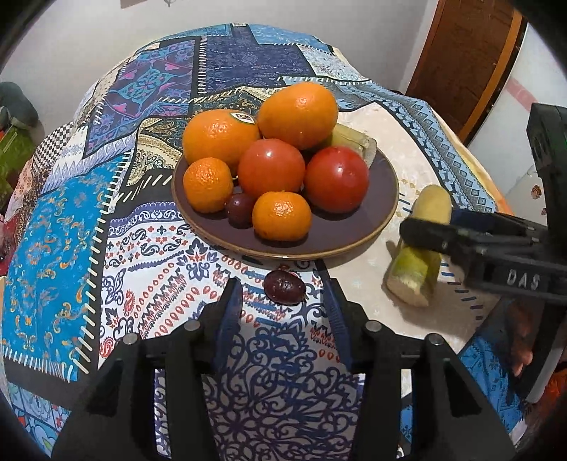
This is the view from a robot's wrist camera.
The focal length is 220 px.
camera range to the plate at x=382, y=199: 16 cm
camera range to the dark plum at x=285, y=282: 12 cm
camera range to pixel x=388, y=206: 15 cm
